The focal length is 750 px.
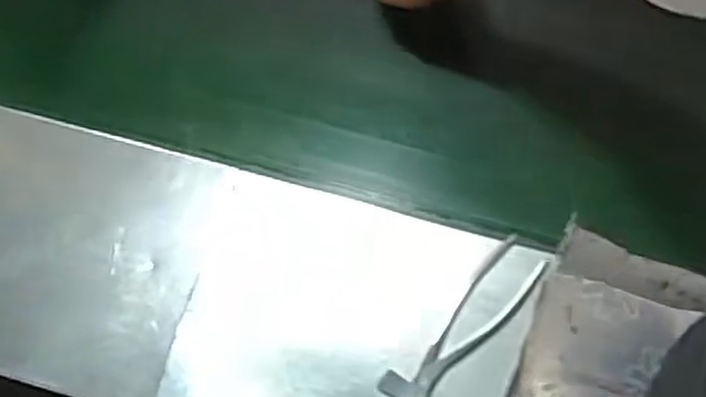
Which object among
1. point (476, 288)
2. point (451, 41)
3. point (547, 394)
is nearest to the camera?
point (547, 394)

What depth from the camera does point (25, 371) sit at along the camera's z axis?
658 mm

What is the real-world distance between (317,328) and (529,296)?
18.1 cm

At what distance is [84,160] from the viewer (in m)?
0.721

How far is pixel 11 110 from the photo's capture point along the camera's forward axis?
73.7 centimetres

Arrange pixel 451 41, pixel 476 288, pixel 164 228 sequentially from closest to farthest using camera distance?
pixel 476 288 → pixel 164 228 → pixel 451 41

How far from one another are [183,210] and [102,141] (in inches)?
4.11

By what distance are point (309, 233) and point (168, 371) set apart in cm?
16.0

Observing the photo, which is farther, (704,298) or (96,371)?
(96,371)

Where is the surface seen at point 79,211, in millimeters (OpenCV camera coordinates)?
(-243, 11, 709)

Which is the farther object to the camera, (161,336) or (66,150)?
(66,150)

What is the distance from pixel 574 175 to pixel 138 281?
0.390m

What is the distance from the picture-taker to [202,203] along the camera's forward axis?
2.275ft

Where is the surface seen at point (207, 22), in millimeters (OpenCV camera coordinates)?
(-144, -177, 767)

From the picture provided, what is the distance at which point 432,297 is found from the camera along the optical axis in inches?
25.45

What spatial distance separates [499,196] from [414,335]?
148 mm

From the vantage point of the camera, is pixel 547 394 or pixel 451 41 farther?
pixel 451 41

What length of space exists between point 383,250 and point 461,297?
0.080 metres

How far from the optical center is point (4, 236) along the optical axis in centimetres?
70.8

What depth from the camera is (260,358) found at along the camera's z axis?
0.639 meters

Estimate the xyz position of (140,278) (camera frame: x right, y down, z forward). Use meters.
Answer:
(-0.182, 0.069, 0.679)

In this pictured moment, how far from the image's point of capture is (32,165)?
0.725 m

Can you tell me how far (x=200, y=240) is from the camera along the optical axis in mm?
682
